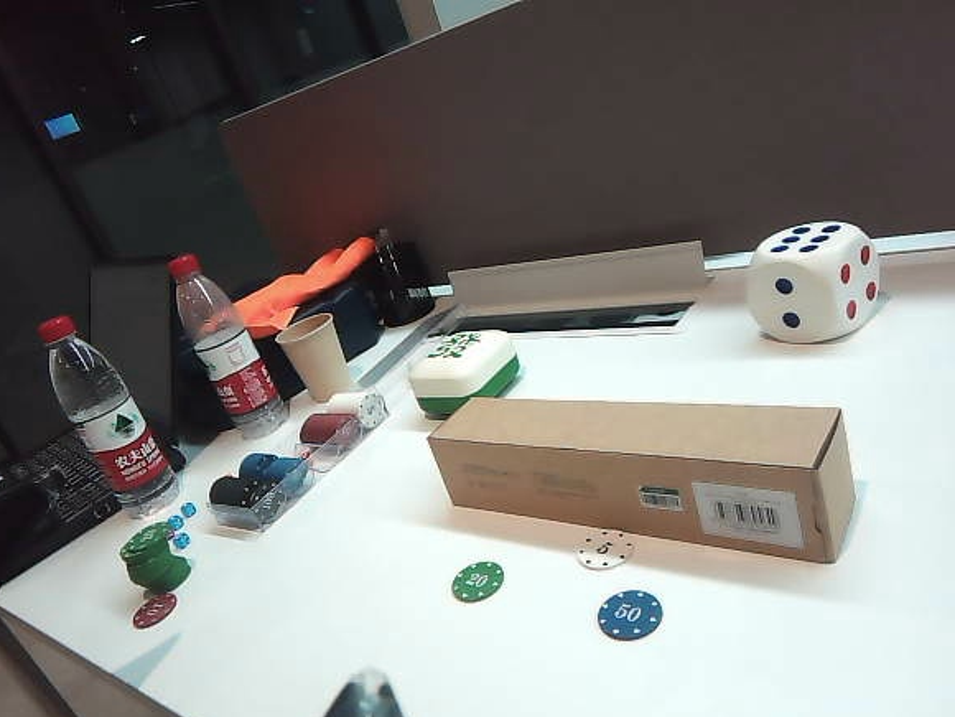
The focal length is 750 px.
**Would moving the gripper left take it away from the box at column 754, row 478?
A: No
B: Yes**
B

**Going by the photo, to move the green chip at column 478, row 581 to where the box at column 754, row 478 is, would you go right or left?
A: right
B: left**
A

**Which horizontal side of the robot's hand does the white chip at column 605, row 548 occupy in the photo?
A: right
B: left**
A

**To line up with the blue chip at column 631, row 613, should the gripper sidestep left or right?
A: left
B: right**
B

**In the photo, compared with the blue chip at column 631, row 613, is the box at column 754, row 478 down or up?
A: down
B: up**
B

